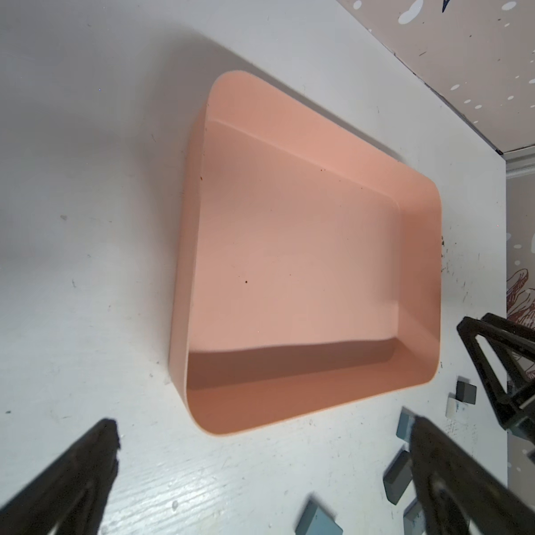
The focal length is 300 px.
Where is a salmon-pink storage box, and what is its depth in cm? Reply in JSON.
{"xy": [309, 285], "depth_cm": 24.9}
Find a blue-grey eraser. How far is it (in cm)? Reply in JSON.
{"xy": [318, 519], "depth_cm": 23.7}
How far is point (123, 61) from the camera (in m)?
0.17
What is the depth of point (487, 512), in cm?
6.3
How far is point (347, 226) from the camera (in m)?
0.28
